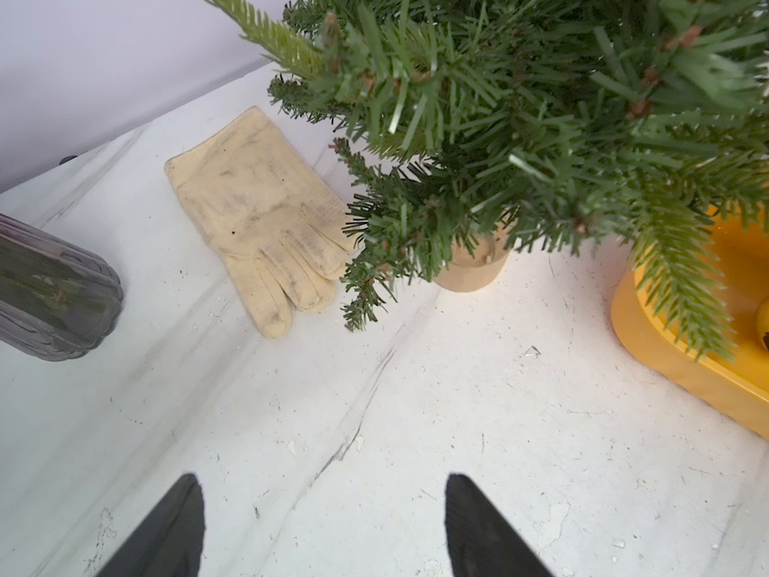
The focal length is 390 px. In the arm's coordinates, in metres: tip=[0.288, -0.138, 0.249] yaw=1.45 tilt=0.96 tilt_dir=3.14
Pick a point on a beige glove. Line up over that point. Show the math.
Beige glove: at (266, 213)
Spot straight below the gripper: (380, 494)
Gap right in the picture ≈ -0.103 m
Gap up in the picture ≈ 0.243 m
Picture right, in the arm's axes = (cos(yaw), sin(yaw)) = (cos(1.45), sin(1.45)) = (0.121, 0.993)
Picture up, in the arm's axes = (-sin(yaw), cos(yaw)) = (-0.993, 0.121)
Move = gap right × picture right + gap up × picture up = -0.103 × (0.121, 0.993) + 0.243 × (-0.993, 0.121) = (-0.254, -0.073) m
Target = tip + move = (0.288, -0.138) + (-0.254, -0.073) = (0.034, -0.211) m
Length of the move = √((-0.254)² + (-0.073)²) = 0.264 m
Already lined up (within 0.02 m)? 0.264 ≥ 0.02, so no
